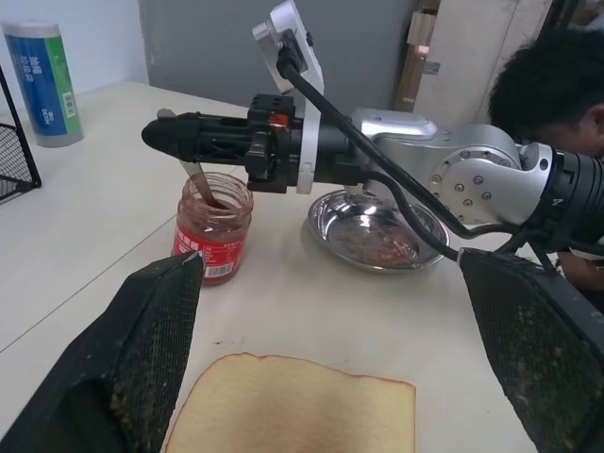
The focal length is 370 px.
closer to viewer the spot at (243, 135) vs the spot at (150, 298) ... the spot at (150, 298)
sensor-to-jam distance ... 271 millimetres
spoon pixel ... (193, 176)
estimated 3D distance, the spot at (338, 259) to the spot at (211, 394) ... 175 millimetres
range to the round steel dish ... 390 millimetres
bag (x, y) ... not found
